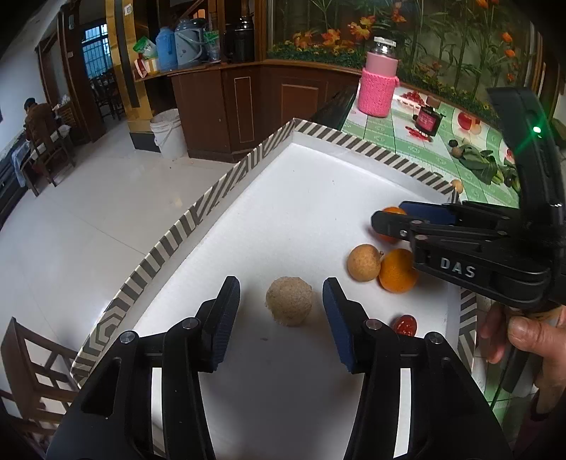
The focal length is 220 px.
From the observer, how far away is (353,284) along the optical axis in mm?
155

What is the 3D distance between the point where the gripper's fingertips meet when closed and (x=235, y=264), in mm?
44

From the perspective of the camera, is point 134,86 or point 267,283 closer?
point 267,283

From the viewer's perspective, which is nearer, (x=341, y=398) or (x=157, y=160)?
(x=341, y=398)

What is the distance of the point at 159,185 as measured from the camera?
1.394m

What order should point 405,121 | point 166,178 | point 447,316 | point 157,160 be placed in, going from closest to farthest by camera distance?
point 447,316, point 405,121, point 166,178, point 157,160

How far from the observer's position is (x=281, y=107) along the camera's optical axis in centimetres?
123.6

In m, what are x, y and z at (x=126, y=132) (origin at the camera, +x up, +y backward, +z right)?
(1.300, -2.121, -2.028)

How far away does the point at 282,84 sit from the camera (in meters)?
1.107

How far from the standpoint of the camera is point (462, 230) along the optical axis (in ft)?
0.310

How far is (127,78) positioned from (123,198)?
1.062 meters

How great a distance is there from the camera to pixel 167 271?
0.138m

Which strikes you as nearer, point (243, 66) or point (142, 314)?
point (142, 314)

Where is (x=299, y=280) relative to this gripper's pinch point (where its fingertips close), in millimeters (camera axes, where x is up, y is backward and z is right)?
(4, -5, 13)

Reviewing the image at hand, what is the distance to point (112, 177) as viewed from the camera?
1.504 meters

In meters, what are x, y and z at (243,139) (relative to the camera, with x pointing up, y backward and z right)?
(0.644, -1.418, -0.260)

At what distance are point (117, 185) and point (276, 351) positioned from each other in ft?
6.366

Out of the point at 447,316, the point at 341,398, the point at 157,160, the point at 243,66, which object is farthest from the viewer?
the point at 157,160

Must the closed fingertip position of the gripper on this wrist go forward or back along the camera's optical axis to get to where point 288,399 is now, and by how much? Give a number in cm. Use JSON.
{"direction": "back", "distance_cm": 2.7}

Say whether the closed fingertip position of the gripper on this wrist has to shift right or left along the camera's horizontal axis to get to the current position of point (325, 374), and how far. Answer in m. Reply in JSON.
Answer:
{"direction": "right", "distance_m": 0.028}

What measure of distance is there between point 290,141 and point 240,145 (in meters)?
1.320

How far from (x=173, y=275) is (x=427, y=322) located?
20.1 centimetres

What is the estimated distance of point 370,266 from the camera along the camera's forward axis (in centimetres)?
14.2

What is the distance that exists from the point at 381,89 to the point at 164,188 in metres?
1.450

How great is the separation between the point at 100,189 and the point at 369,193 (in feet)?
6.813

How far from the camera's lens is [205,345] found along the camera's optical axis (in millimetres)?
70

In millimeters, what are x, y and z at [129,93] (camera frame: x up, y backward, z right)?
(1201, -1272, -1314)
